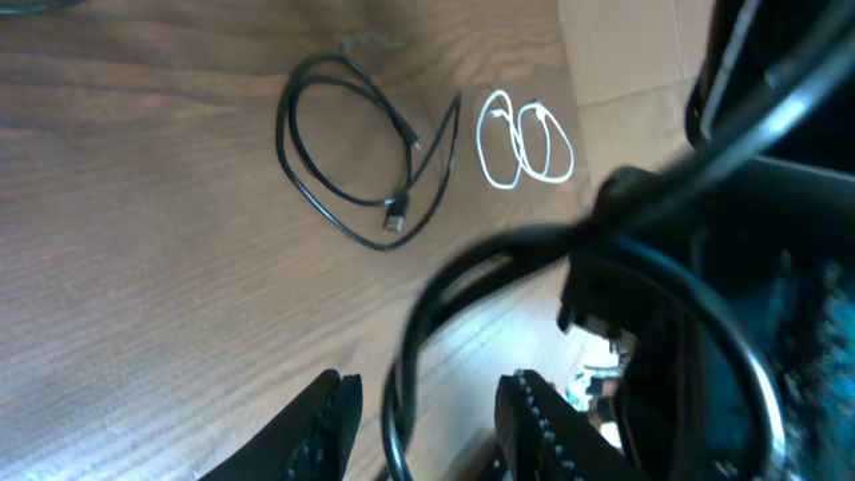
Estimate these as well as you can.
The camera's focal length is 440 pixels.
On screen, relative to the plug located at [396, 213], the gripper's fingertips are lower.
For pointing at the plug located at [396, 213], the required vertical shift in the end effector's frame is down.
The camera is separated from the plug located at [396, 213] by 14.6 in.
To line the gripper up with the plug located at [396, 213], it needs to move 1.2 in to the left.
